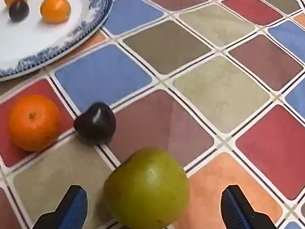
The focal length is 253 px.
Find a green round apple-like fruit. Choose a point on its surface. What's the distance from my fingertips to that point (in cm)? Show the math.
Where the fingertips would meet: pixel (156, 191), depth ≈ 12.9 cm
Green round apple-like fruit: pixel (146, 190), depth ≈ 12.3 cm
Forward = object depth - fingertip depth = 12.3 - 12.9 = -0.6 cm
Right of the fingertips ≈ -0.5 cm
Down from the fingertips ≈ -0.2 cm
Distance = √(forward² + right² + down²) = √((-0.6)² + (-0.5)² + (-0.2)²) = 0.8 cm
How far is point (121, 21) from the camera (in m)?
0.265
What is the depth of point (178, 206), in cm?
12.9
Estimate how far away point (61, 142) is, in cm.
18.4
